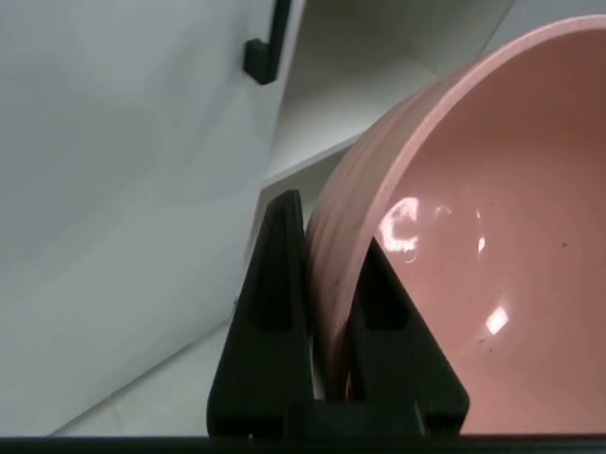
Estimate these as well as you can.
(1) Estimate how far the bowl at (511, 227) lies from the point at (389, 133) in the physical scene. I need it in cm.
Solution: Just about 9.9 centimeters.
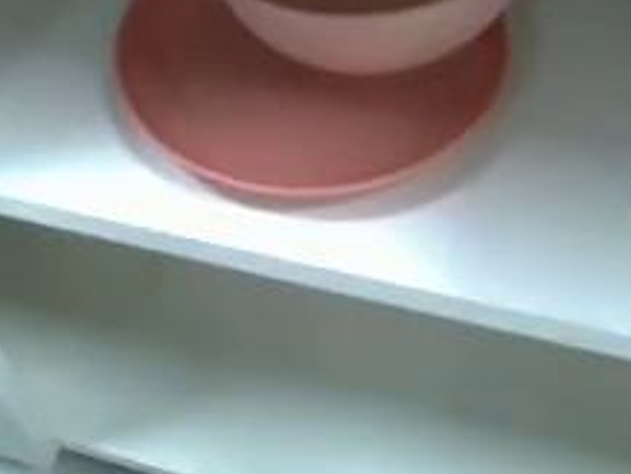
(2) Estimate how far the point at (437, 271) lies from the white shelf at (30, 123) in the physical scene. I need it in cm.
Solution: Just about 18.7 centimeters.
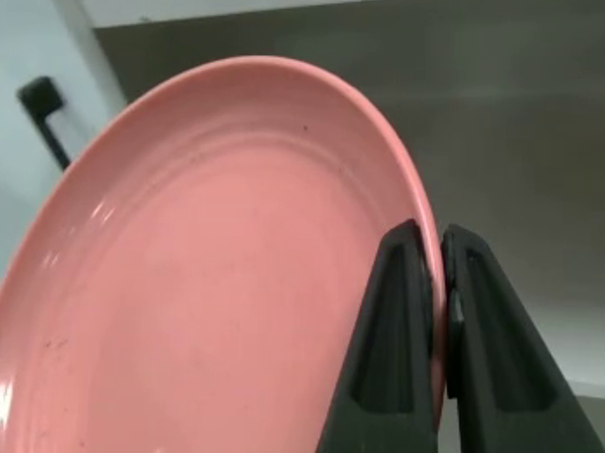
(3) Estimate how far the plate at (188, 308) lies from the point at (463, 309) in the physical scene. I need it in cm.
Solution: Just about 10.4 centimeters.
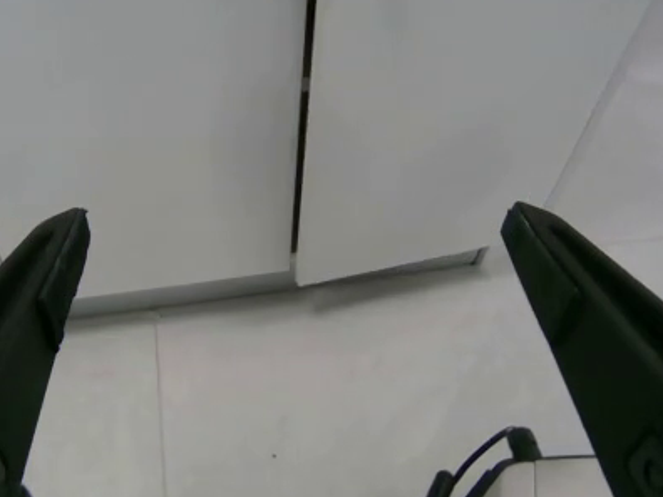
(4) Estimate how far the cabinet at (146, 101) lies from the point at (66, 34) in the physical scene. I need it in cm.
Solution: Just about 10.3 centimeters.
